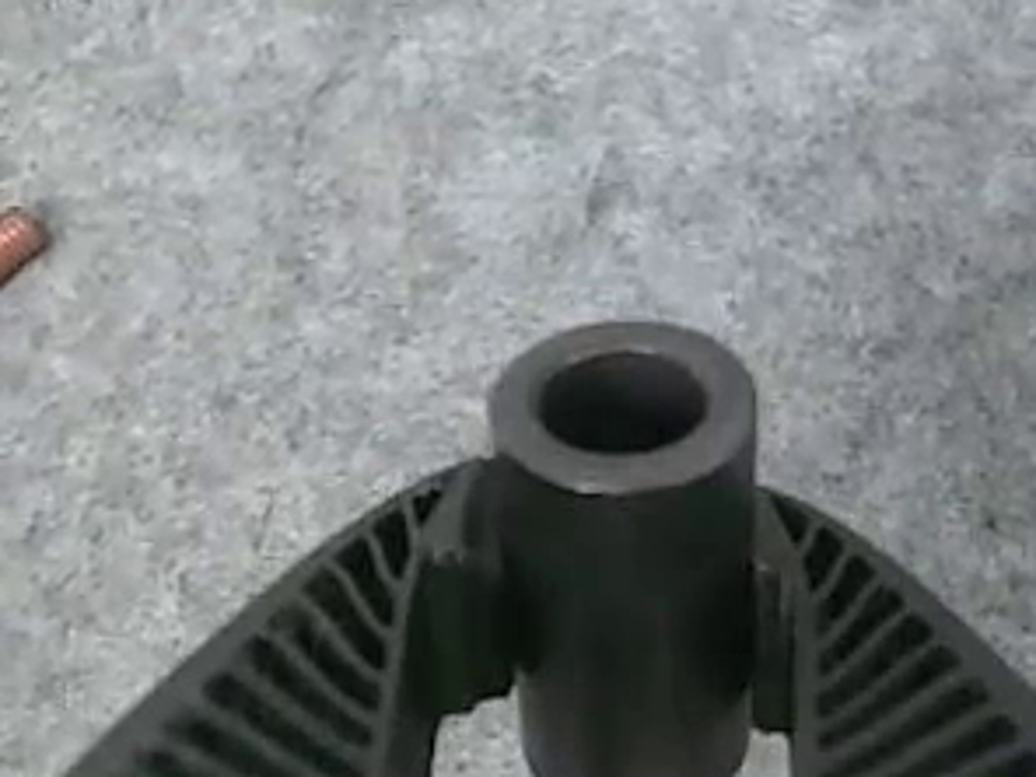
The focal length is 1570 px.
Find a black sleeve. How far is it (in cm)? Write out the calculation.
Pixel: (624, 649)
Edges: (502, 574), (754, 574)
Apparent size = 754 − 502 = 252 px
Physical size ≈ 1.9 cm
Distance from the camera = focal length × physical size ÷ apparent size = 1570 × 1.9 ÷ 252 = 11.8 cm
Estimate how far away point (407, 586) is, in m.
0.11
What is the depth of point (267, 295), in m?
0.27
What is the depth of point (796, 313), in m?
0.25
